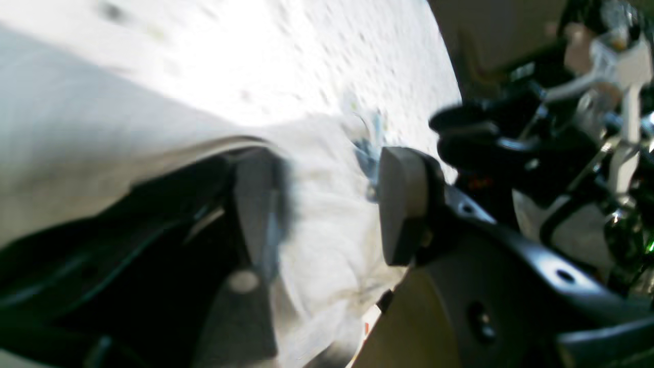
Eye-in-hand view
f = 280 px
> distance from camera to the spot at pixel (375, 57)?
0.354 m.
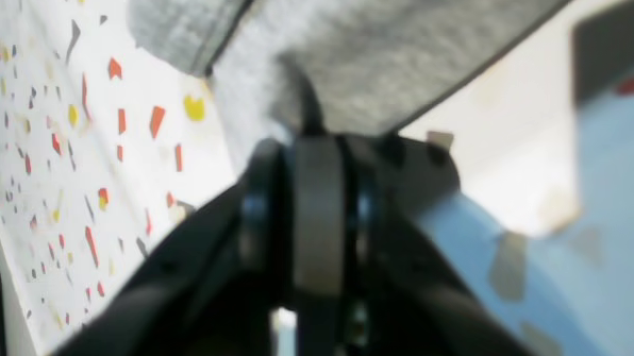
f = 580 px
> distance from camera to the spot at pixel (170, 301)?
0.077 m.
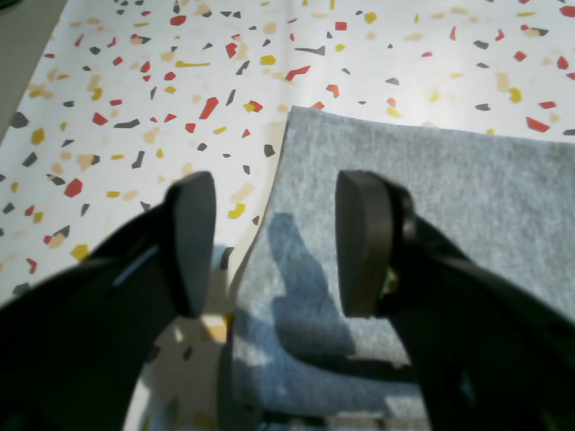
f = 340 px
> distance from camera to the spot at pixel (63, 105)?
0.272 m.
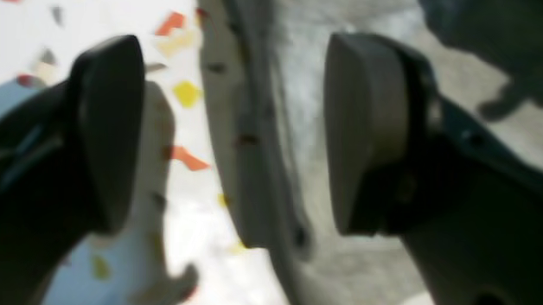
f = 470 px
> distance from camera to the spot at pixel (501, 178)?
0.070 m.
